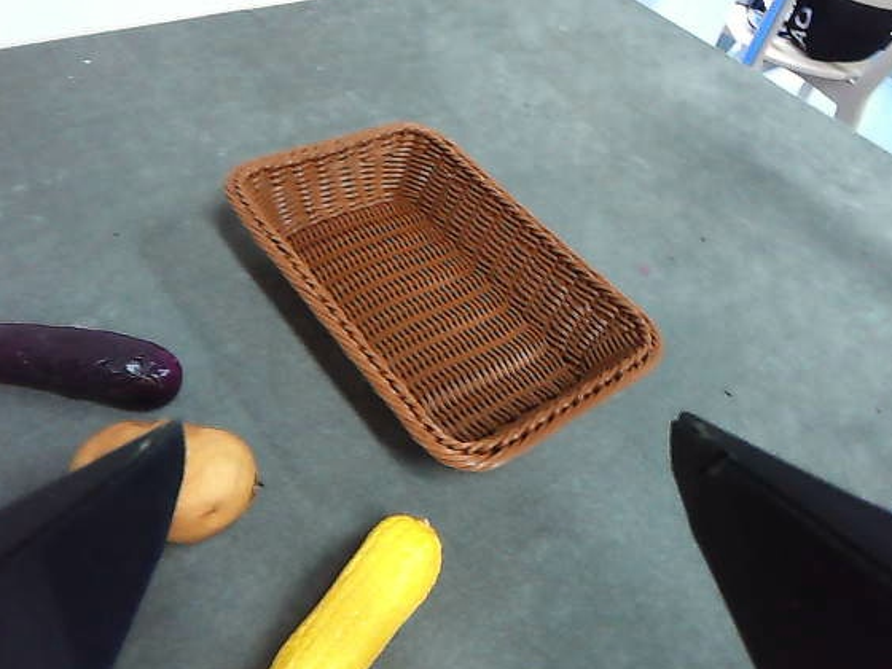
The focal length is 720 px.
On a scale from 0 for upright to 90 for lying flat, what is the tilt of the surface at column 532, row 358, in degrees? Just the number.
86
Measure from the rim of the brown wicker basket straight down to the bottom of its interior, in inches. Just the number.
2
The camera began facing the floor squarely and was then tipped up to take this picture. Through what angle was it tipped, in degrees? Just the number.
43
